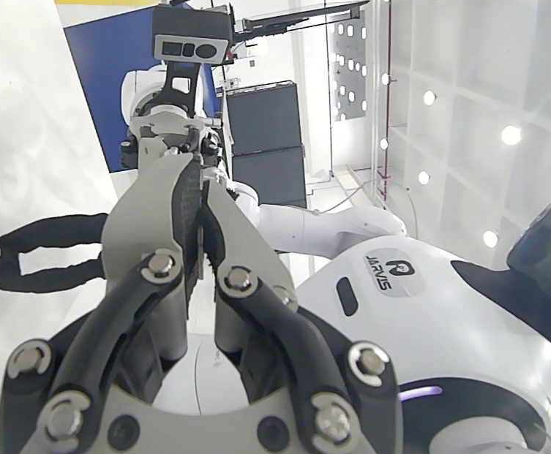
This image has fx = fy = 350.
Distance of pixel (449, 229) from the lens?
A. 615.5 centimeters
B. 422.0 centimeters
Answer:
A
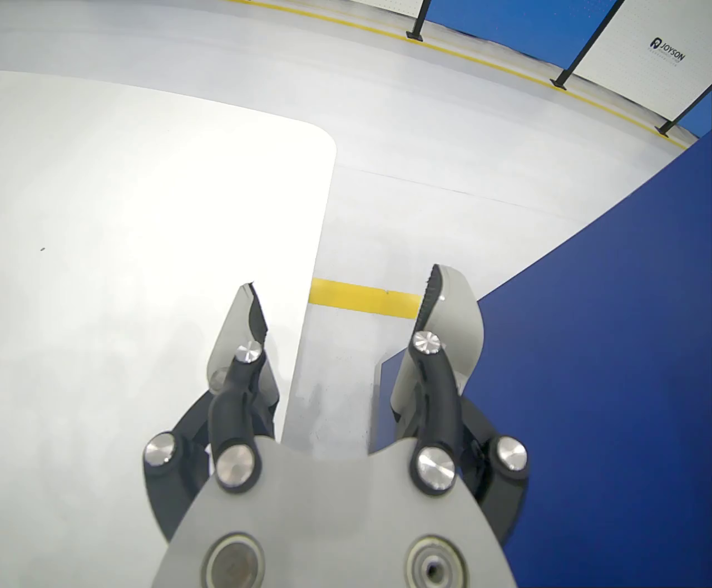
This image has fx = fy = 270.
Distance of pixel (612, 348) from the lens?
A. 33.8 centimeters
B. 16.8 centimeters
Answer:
B
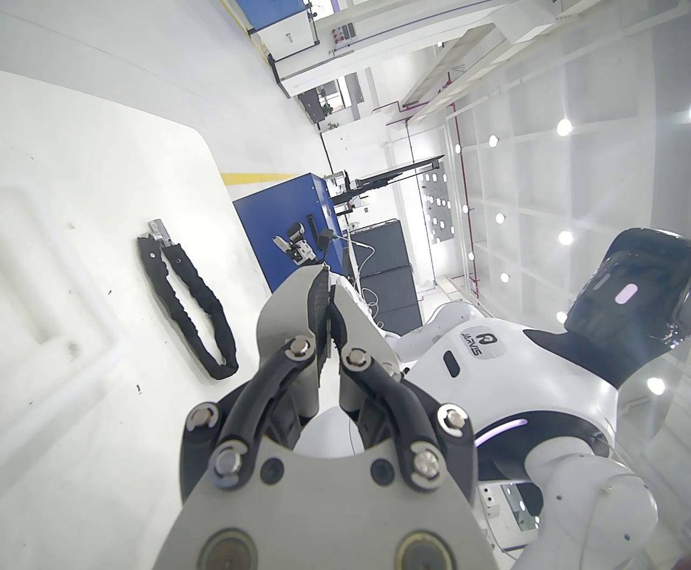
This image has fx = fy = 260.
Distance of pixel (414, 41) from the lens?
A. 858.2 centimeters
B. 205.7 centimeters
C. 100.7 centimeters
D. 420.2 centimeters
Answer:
D
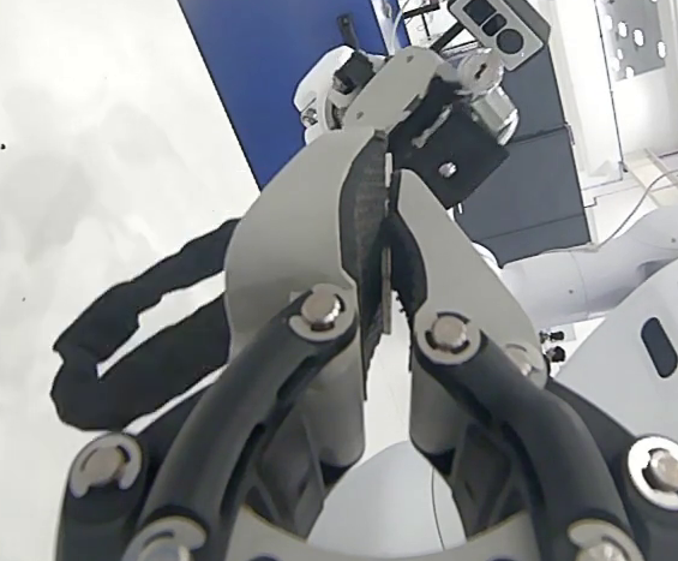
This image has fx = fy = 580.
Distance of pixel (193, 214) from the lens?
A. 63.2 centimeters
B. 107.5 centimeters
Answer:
A
